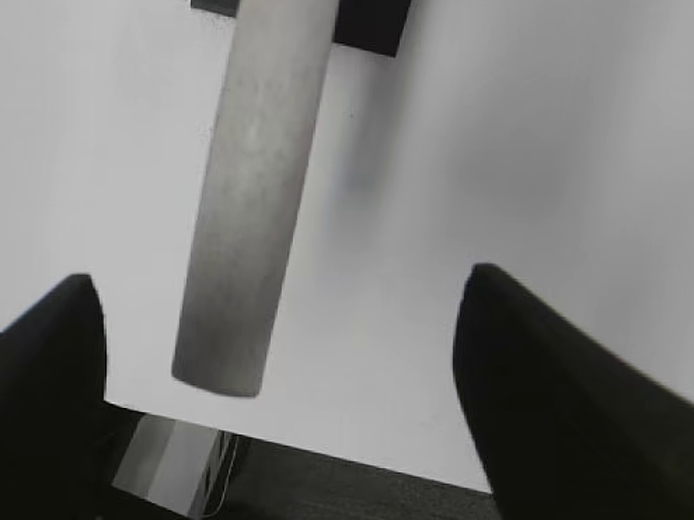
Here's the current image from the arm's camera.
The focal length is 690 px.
1. If we only count the gripper's forward direction, how far is the pale handle at (260, 140) from the fingertips in millimetres?
The pale handle at (260, 140) is 17 mm ahead.
2. Looking at the wrist camera feed, what's the up/down separation between the pale handle at (260, 140) and the gripper's pointing line in millimetres?
Around 29 mm up, I think.
3. How far should the hand move laterally to line up with the pale handle at (260, 140) in millimetres?
Close to 4 mm to the left.
